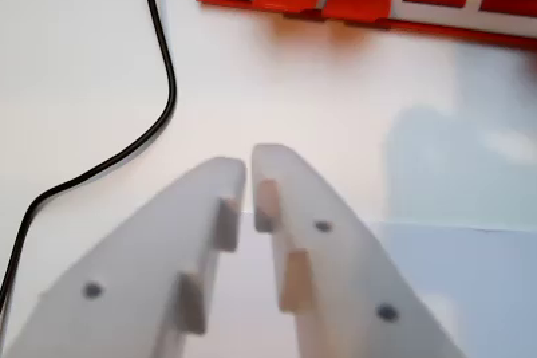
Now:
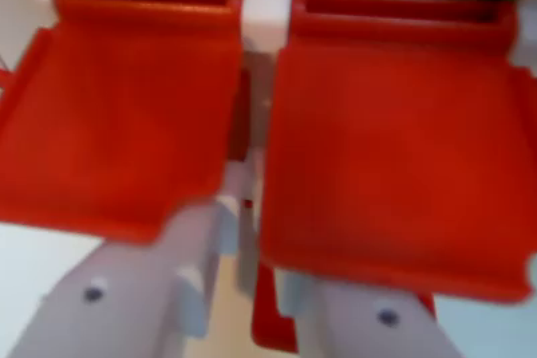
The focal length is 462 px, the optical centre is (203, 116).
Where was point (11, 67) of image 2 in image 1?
out of view
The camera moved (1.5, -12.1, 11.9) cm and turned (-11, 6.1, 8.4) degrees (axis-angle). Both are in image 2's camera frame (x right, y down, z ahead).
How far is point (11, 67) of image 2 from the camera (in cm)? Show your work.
Match in image 1: out of view, so can't triangulate
Depth ≈ 8.1 cm
